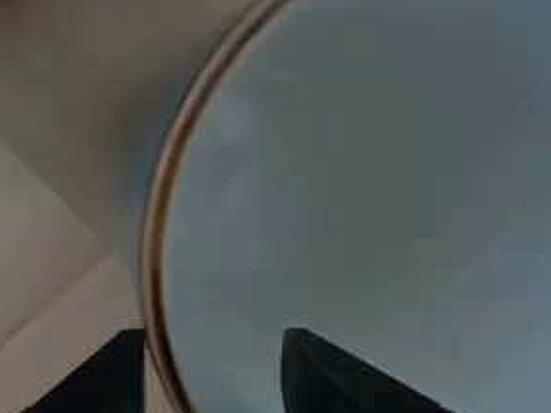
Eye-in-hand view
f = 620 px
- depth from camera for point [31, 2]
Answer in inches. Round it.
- 7 inches
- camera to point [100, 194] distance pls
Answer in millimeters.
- 194 millimeters
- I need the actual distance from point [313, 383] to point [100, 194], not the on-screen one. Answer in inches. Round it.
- 5 inches
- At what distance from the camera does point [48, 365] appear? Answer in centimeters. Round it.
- 34 centimeters
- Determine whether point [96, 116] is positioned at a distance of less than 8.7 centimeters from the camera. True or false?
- False
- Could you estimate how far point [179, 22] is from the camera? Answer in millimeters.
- 193 millimeters
